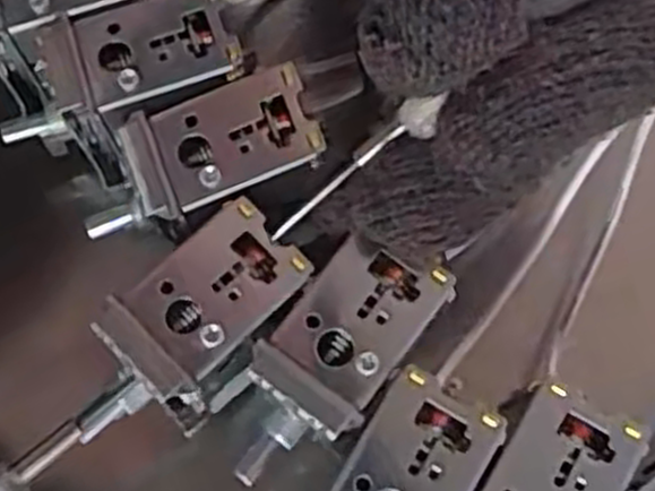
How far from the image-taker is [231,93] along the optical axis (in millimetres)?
183

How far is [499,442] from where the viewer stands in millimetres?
161

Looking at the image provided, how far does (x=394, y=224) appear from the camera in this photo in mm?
161

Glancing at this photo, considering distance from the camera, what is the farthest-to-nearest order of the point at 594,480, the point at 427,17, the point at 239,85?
the point at 239,85
the point at 594,480
the point at 427,17

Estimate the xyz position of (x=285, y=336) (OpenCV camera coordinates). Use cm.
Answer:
(-0.8, 1.7, 16.8)

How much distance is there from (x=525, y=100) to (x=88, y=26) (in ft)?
0.307

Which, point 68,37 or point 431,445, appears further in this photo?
point 68,37

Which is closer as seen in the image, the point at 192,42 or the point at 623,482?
the point at 623,482

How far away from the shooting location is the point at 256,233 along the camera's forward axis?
17.4cm

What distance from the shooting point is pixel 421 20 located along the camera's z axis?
140 mm

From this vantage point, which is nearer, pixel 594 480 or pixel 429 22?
pixel 429 22

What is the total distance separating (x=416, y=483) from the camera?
16.0cm

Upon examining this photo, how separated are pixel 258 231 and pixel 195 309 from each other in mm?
19

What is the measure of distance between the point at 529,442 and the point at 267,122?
0.079 metres

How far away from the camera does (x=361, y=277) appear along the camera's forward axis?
17.1cm

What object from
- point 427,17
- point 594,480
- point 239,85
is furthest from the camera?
point 239,85

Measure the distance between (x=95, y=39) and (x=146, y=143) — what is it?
0.082 feet

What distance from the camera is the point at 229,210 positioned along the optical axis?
17.5cm

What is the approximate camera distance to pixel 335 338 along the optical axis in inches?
6.60

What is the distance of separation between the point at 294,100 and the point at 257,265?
0.034 metres

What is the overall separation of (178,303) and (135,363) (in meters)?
0.014

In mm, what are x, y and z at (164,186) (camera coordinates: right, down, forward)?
(-32, -12, 180)

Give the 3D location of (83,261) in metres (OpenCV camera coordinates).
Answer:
(-0.080, 0.005, 0.296)
